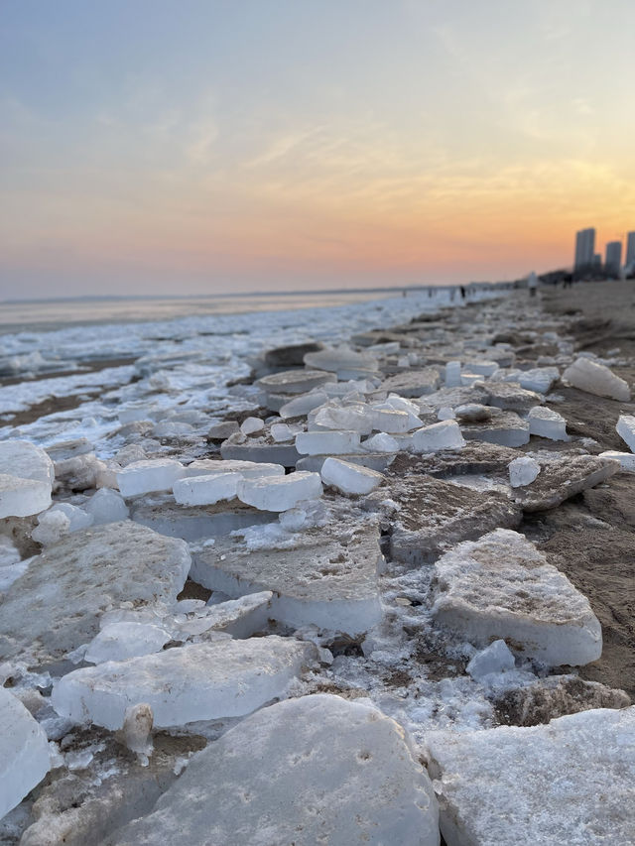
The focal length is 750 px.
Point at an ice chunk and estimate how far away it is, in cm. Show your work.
Pixel: (184, 682)
Edge pixels: (53, 702), (311, 659)
Size in pixels = sqrt((311 - 53)**2 + (702 - 659)**2) = 262 px
Actual size ~ 35.0 cm
Depth = focal length * actual size / size in pixels = 750 * 35.0 / 262 = 100.2 cm
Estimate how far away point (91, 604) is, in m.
1.258
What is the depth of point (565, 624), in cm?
110.7
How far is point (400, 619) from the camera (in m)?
1.238
